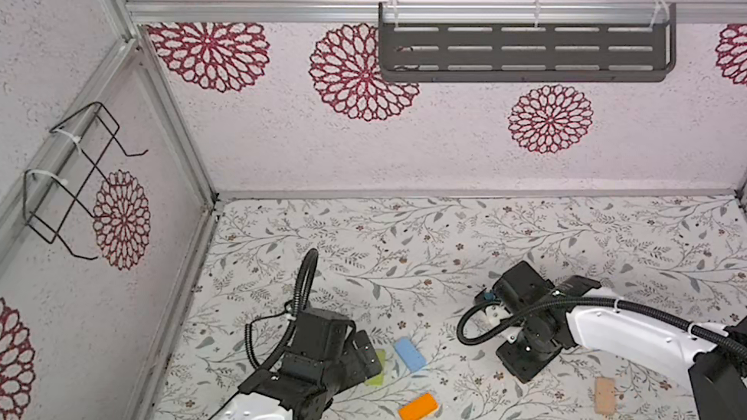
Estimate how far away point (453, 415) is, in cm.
92.6
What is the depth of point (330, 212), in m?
1.21
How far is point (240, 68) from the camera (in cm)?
104.9
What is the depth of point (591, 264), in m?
1.12
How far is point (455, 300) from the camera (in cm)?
106.8
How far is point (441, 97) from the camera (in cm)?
110.7
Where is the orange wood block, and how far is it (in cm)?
(411, 412), 92.6 cm
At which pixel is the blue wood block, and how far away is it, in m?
(412, 356), 0.983 m
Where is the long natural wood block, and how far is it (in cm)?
(604, 386), 94.8 cm
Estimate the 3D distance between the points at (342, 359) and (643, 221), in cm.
70.9
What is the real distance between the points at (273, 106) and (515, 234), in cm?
54.1
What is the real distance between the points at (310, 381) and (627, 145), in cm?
83.7
